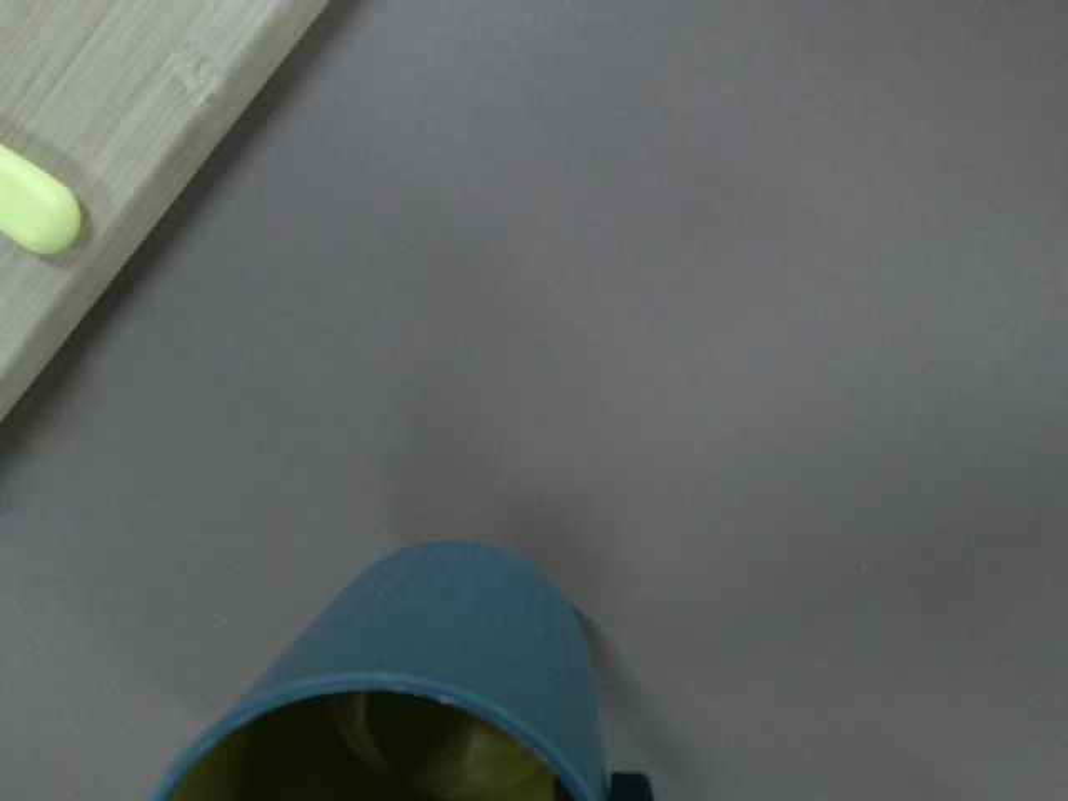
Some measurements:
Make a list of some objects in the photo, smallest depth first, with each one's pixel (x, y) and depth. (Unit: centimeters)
1. green handled utensil: [37, 212]; 22.3 cm
2. wooden cutting board: [122, 102]; 22.6 cm

